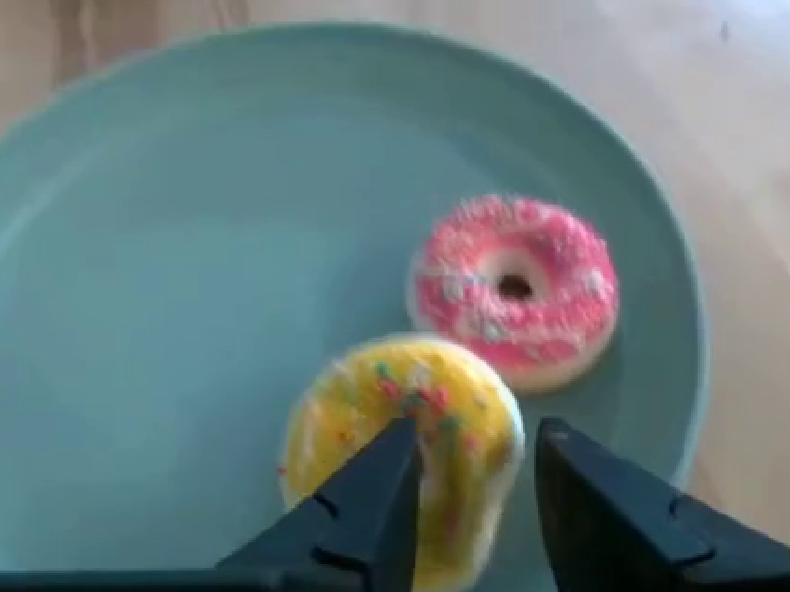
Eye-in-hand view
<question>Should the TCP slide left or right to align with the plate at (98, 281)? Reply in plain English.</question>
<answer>To bring the tool in line with the plate at (98, 281), nudge it left.</answer>
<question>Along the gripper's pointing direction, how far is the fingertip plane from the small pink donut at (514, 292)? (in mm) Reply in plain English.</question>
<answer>In the gripper's forward direction, the gap from the tips to the small pink donut at (514, 292) measures 36 mm.</answer>
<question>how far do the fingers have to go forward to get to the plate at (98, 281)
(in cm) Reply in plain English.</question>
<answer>In the pointing direction, the distance still to close between the jaws and the plate at (98, 281) is 5.3 cm.</answer>
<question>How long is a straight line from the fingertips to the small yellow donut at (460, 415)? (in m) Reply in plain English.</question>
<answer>The gap from the gripper tips to the small yellow donut at (460, 415) is around 0.008 m.</answer>
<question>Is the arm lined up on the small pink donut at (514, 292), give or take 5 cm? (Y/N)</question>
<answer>Y.</answer>
